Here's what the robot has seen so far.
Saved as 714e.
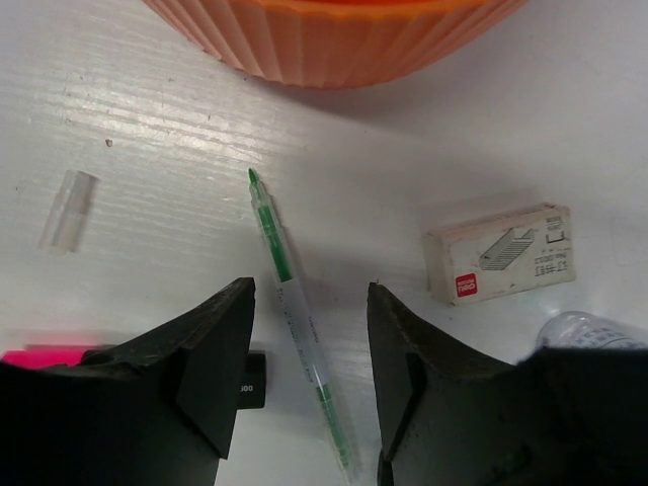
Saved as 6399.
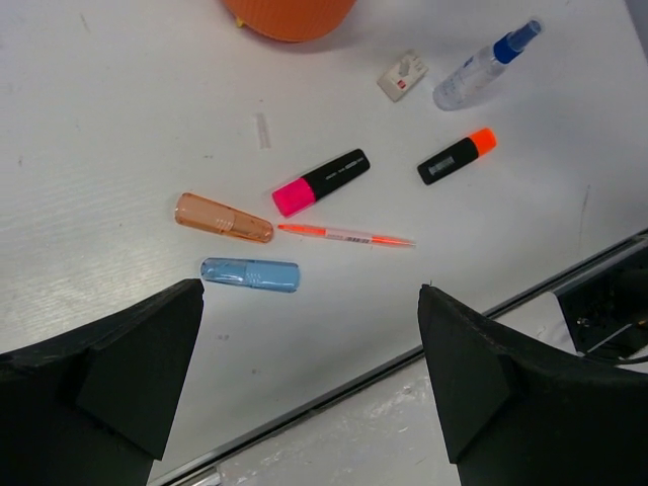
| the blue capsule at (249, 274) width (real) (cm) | 2.5 |
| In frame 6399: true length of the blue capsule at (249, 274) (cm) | 8.5 |
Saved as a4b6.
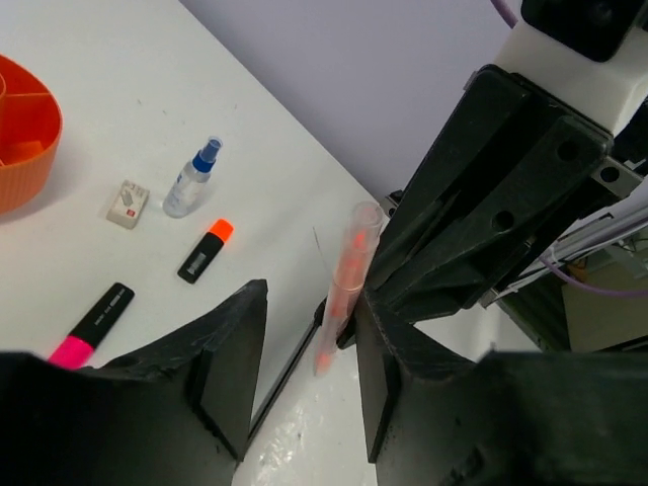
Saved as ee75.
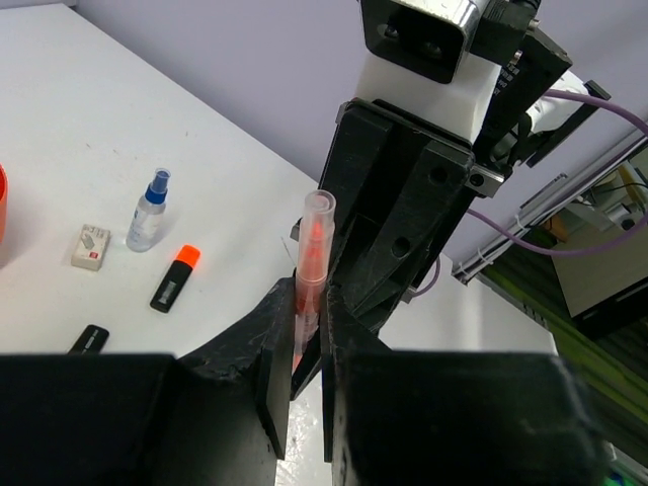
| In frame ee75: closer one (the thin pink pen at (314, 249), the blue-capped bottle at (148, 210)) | thin pink pen |
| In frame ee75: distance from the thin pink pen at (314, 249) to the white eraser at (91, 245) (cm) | 44.2 |
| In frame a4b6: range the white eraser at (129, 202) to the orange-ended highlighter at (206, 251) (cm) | 10.5 |
